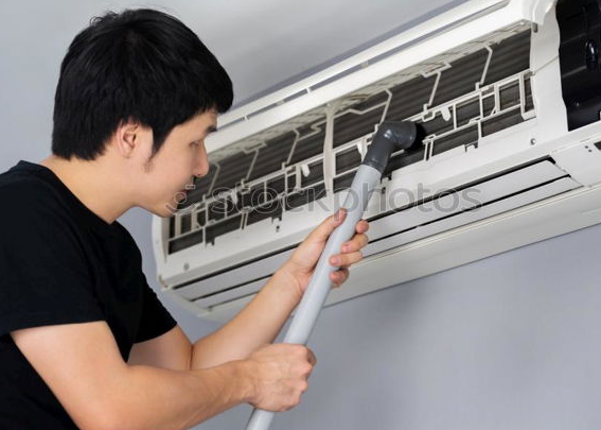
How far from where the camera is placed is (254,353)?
4.70 ft

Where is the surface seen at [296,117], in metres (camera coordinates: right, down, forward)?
(-0.01, -0.18, 1.89)

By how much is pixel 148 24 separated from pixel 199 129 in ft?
0.54

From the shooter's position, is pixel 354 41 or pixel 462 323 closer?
pixel 462 323

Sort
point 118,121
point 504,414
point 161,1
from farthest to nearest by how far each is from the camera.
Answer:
point 161,1 > point 504,414 > point 118,121

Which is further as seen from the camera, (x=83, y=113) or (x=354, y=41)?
(x=354, y=41)

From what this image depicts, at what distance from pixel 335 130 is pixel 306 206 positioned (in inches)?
6.2

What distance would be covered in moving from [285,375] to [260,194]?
0.61 m

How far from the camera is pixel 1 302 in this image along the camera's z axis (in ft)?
4.00

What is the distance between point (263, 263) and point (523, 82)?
63 cm

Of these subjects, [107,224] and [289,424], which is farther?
[289,424]

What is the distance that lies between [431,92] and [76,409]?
0.85m

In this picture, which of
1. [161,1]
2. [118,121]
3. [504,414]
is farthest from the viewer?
[161,1]

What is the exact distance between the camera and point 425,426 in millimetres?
1800

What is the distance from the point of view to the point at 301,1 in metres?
2.00

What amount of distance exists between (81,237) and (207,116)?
26cm

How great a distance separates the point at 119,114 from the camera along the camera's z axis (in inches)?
55.0

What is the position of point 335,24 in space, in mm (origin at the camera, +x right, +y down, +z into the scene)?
(73, -394, 2086)

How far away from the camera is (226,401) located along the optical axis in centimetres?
133

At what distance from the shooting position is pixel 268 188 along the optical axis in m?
1.95

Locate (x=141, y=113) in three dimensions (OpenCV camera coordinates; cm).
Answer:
(-22, -14, 140)

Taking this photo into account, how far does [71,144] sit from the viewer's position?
1425mm

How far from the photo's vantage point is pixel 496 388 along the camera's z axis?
172 centimetres
